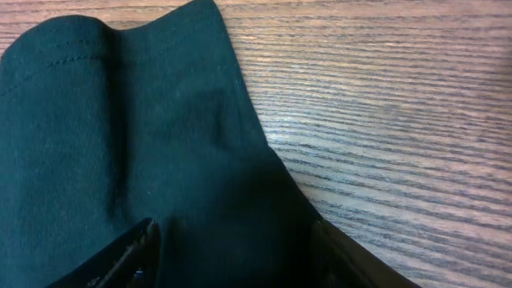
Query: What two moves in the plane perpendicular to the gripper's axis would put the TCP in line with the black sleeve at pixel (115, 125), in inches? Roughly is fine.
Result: 2 in left, 1 in up
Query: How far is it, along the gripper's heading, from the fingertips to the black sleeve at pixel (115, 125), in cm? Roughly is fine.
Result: 3 cm
